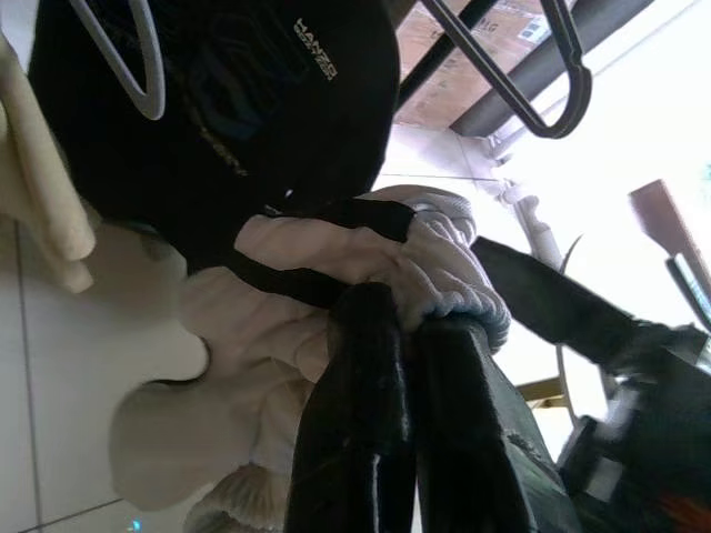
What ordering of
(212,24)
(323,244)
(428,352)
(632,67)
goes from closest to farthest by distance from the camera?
(428,352) → (323,244) → (212,24) → (632,67)

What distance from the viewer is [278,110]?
1.256 ft

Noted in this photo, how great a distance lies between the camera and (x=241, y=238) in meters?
0.130

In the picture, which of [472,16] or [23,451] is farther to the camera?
[23,451]

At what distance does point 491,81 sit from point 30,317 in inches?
29.74

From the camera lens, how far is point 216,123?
44.1cm

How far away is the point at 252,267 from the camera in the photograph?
12.3cm

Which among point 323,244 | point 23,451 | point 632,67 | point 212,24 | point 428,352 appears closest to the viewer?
point 428,352

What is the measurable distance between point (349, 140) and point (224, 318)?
257 mm

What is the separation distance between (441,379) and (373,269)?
1.53 inches

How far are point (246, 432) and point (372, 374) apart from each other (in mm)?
69

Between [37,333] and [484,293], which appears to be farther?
[37,333]

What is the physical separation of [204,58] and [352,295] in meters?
0.392

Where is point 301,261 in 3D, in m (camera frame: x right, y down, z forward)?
(-0.015, -0.002, 0.115)

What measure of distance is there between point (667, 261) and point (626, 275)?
0.657 feet

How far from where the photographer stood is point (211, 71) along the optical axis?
40.3cm

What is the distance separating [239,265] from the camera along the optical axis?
0.126 meters

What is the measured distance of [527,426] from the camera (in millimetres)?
65

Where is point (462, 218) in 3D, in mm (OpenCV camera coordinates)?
(26, -13, 116)

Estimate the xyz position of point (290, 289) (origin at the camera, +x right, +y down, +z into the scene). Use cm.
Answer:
(-1.8, 0.6, 11.5)

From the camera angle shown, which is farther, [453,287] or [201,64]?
[201,64]

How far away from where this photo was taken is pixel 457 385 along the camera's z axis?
0.065 m

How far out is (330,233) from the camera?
11.3 cm
